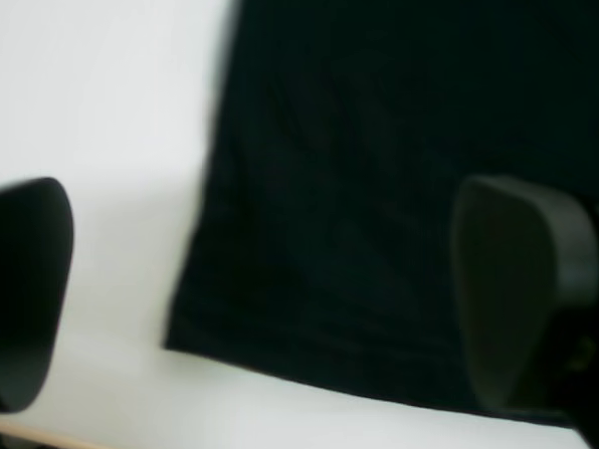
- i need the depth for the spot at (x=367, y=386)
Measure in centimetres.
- 14.8 centimetres.
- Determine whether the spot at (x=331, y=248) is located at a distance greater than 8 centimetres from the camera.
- Yes.
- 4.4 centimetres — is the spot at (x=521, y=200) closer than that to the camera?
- No.
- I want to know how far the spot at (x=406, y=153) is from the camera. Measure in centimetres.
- 16.0 centimetres.
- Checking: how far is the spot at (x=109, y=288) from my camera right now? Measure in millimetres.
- 154 millimetres.
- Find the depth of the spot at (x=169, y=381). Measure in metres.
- 0.149 metres.
